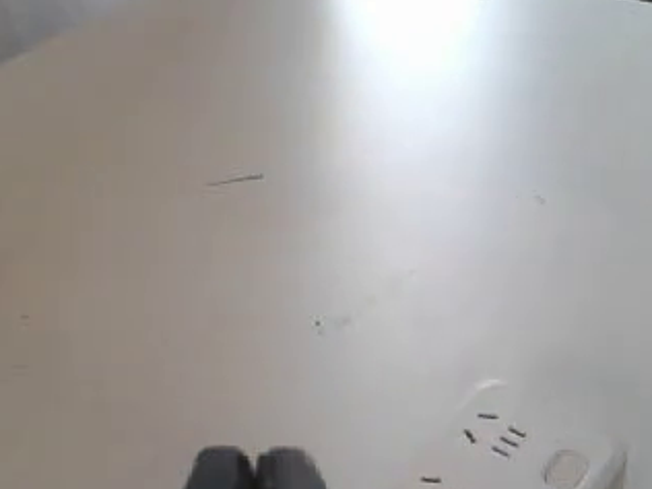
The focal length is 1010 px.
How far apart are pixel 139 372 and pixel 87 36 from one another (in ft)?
1.340

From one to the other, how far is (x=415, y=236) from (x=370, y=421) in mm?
142

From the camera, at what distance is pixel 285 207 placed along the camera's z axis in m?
0.589

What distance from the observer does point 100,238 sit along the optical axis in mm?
571

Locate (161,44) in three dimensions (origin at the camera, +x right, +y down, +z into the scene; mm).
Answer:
(-128, -156, 784)

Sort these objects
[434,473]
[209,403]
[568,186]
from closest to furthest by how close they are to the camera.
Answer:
1. [434,473]
2. [209,403]
3. [568,186]

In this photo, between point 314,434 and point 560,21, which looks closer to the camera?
point 314,434

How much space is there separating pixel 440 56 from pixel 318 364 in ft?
1.090

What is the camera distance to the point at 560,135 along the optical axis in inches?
25.25

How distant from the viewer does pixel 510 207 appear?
579mm

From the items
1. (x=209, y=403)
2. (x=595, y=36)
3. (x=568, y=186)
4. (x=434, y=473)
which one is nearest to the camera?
(x=434, y=473)

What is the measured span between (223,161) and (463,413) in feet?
0.886

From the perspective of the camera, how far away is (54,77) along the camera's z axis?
74.6cm

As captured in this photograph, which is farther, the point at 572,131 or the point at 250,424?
the point at 572,131

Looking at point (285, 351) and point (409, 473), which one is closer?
point (409, 473)

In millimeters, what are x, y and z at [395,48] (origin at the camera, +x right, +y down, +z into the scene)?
(50, -144, 755)

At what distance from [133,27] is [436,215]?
35.8 cm

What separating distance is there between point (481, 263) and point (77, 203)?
242mm

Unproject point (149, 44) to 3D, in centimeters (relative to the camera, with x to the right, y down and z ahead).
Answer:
(-13.8, -15.6, 78.5)

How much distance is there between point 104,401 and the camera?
18.25 inches

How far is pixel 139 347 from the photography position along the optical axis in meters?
0.493

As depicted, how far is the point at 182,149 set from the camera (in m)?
0.650

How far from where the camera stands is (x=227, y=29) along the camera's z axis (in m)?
0.799
